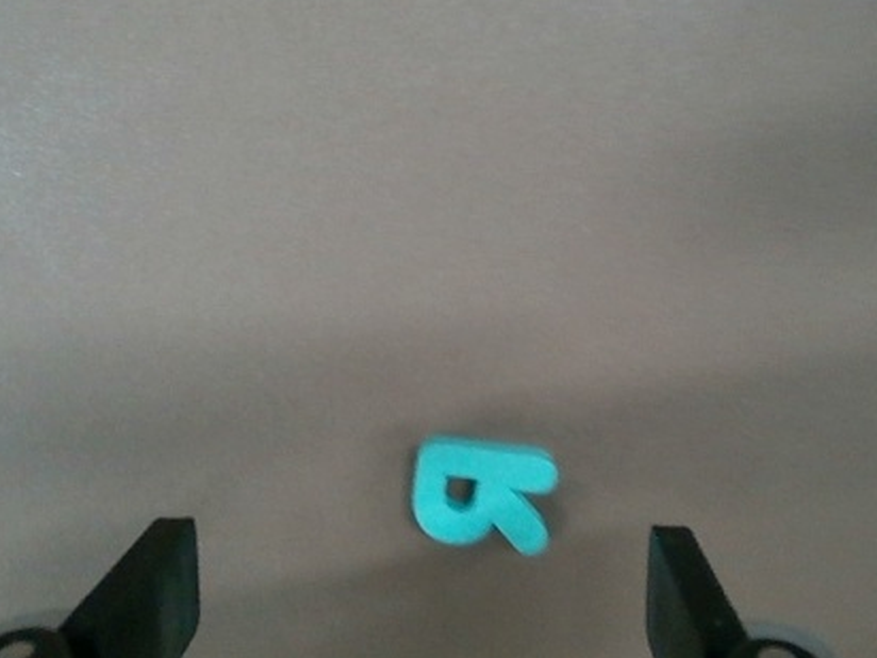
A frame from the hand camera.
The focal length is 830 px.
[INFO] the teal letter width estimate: 3.0 cm
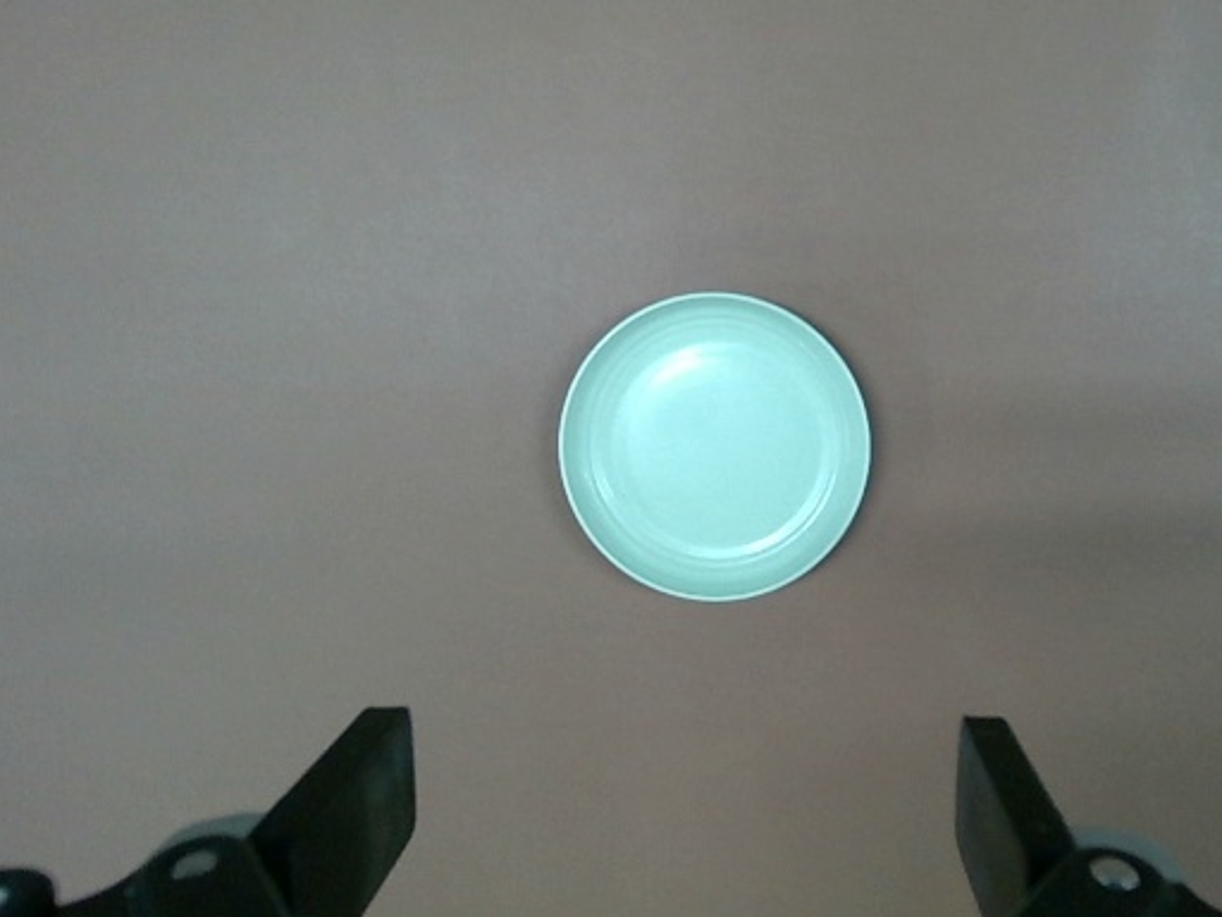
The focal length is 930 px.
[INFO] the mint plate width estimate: 20.2 cm
